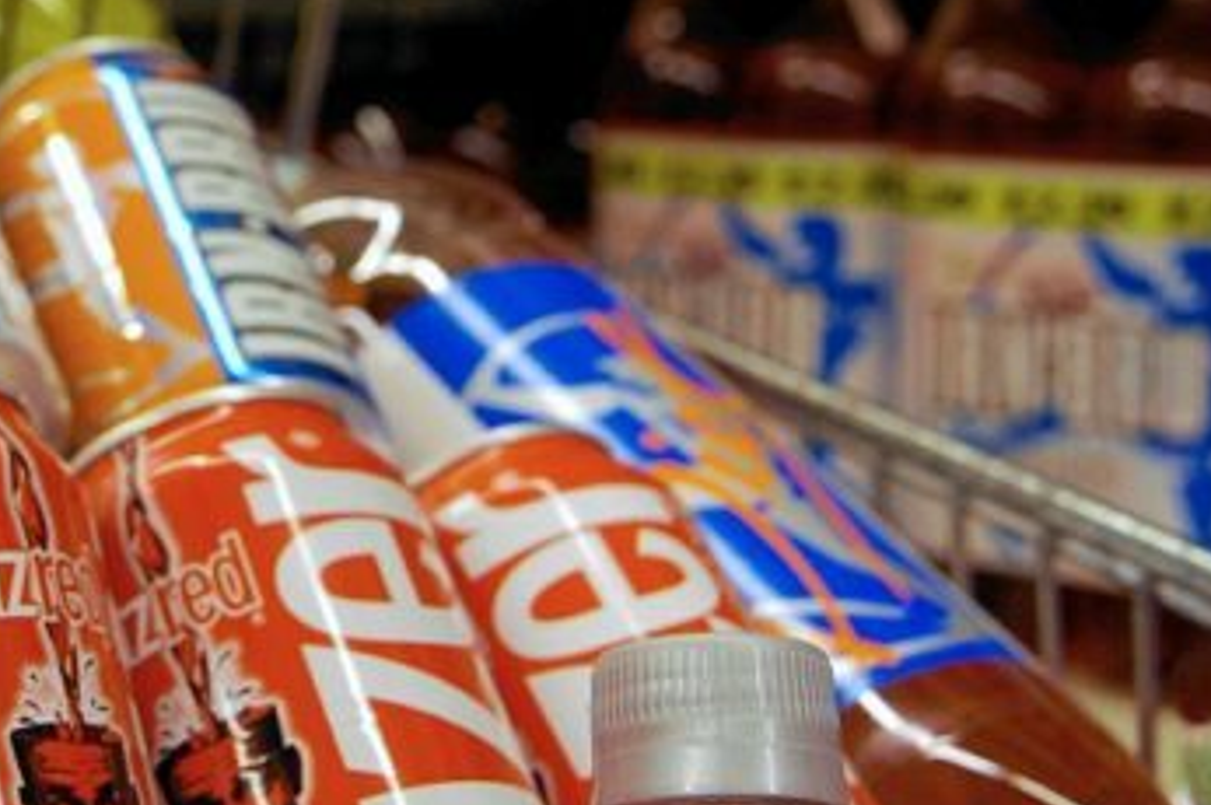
Q: Determine the length of the bottle cap located at (715,722). Measure in centimetres. Return JSON.
A: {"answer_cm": 3.1}
Q: Nearer to camera: the bottle cap located at (715,722), or the bottle label located at (687,446)? Return JSON.
A: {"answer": "bottle cap"}
